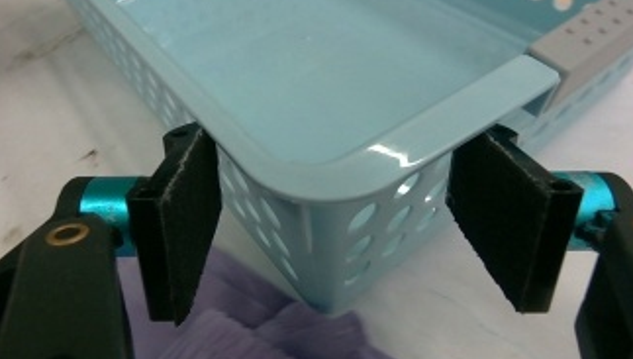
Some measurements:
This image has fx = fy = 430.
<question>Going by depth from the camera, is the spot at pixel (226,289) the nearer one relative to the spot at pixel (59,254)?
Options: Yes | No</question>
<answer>No</answer>
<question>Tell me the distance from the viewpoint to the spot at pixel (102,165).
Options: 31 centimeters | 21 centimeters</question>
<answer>21 centimeters</answer>
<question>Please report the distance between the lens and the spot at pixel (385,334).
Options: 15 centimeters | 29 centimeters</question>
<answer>15 centimeters</answer>
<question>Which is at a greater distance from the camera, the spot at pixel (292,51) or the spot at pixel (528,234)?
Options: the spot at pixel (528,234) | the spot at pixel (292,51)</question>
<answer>the spot at pixel (292,51)</answer>
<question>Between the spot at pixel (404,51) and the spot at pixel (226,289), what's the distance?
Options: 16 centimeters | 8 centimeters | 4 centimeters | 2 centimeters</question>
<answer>16 centimeters</answer>
